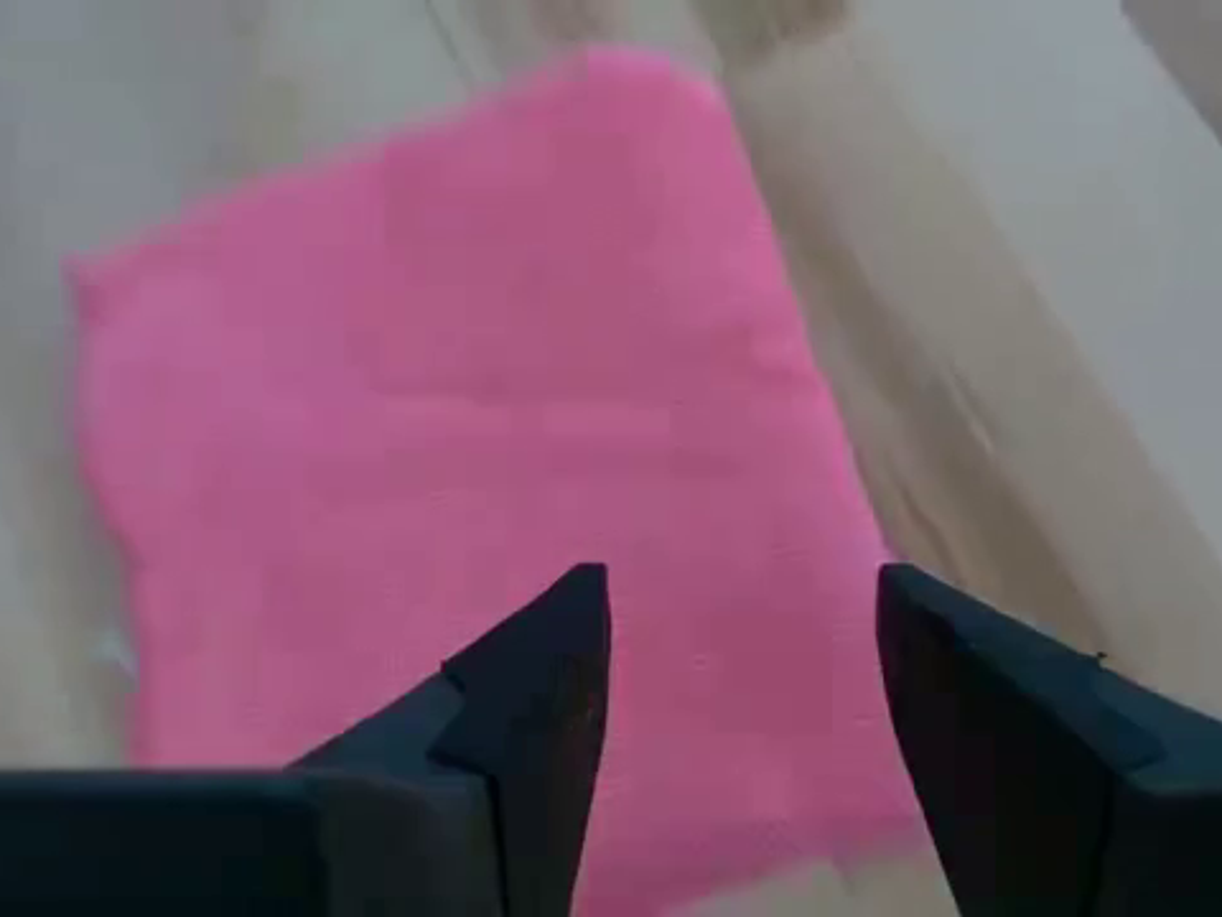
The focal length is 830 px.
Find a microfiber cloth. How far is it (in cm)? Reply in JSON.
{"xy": [451, 383], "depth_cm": 15.7}
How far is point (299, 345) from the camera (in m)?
0.16
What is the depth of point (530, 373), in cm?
15.4
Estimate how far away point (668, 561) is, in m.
0.14
